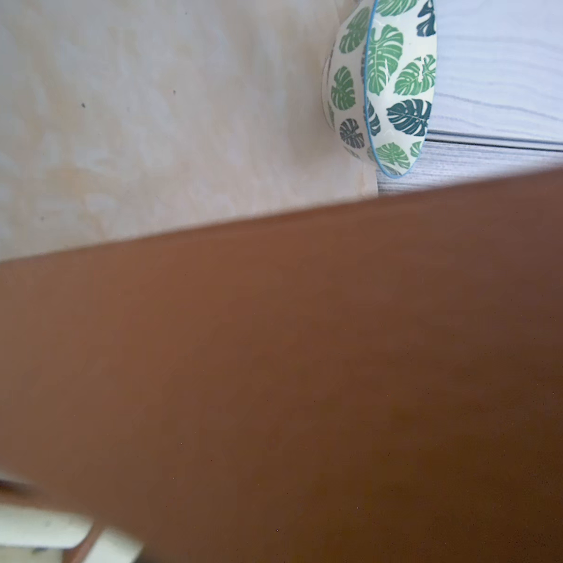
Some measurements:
Q1. You're looking through the wrist camera. How would you move to aim straight at the leaf-patterned bowl at <381, 61>? In cm, please.
A1. Right 7.6cm, then up 12.9cm.

Q2. how far ahead along the gripper direction is the leaf-patterned bowl at <381, 61>
In cm, please.
A2. 21.8cm.

